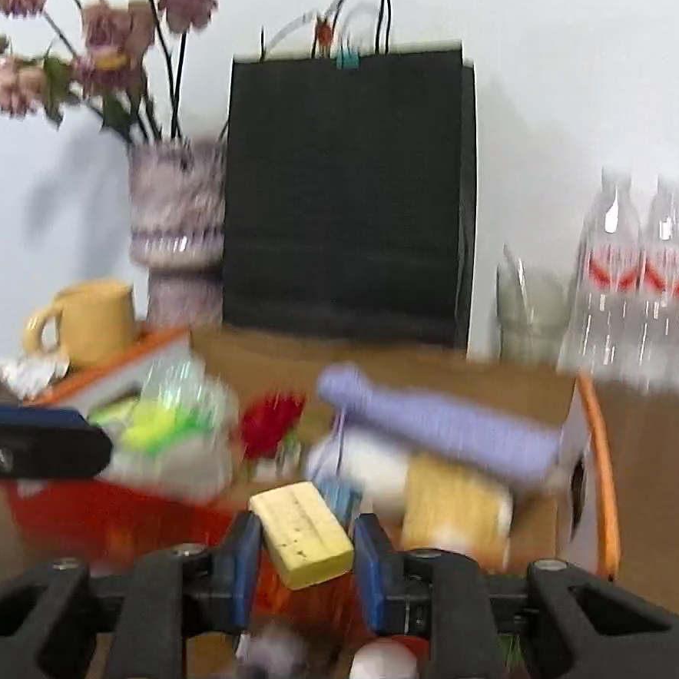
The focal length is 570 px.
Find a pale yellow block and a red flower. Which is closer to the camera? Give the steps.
Pale yellow block: at (303, 533), depth ≈ 14.6 cm
Red flower: at (272, 422), depth ≈ 38.2 cm
Depths: 14.6 < 38.2
Closer to the camera: pale yellow block
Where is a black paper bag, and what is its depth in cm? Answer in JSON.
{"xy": [345, 191], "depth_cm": 52.9}
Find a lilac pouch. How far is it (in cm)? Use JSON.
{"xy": [445, 425], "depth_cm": 31.1}
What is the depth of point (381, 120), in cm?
49.0
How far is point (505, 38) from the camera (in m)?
0.499
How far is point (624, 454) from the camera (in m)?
0.418
